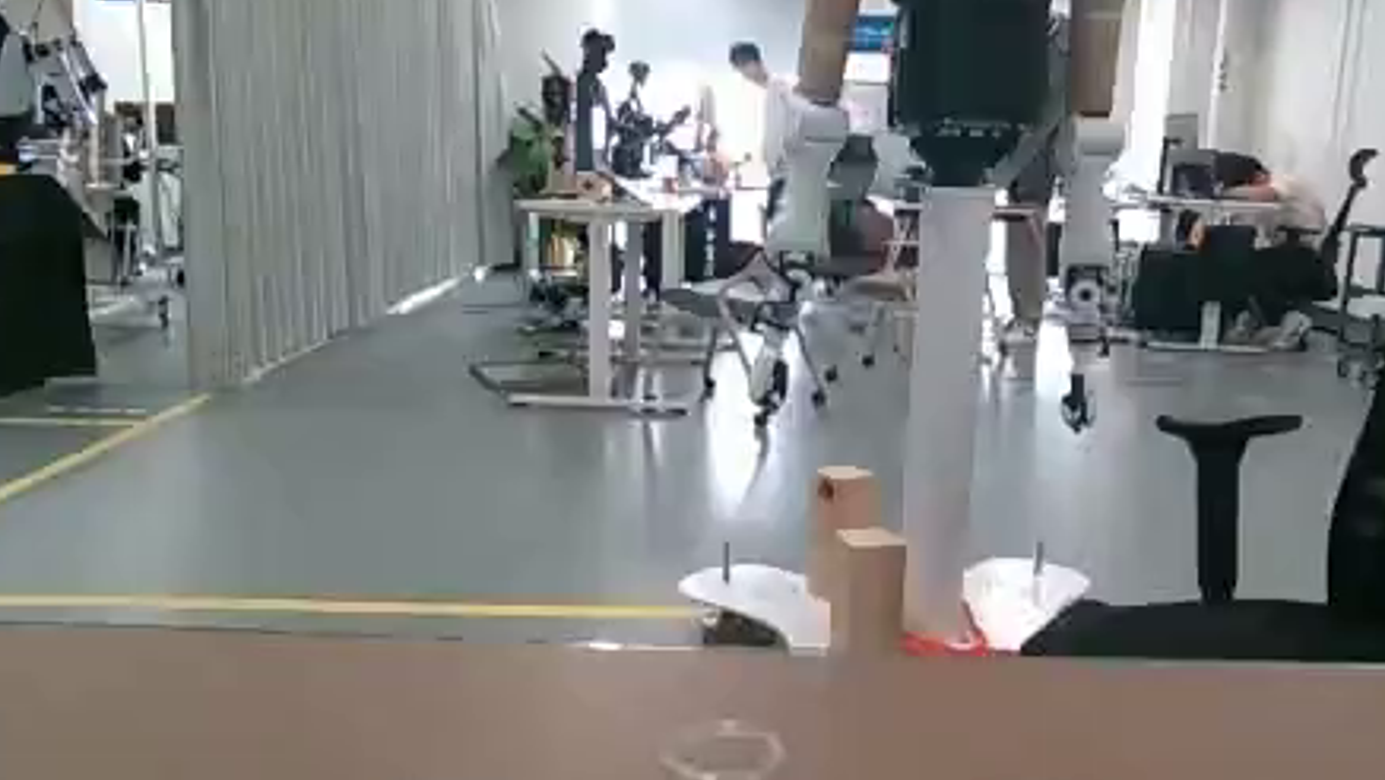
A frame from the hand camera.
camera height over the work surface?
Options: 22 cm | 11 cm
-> 22 cm
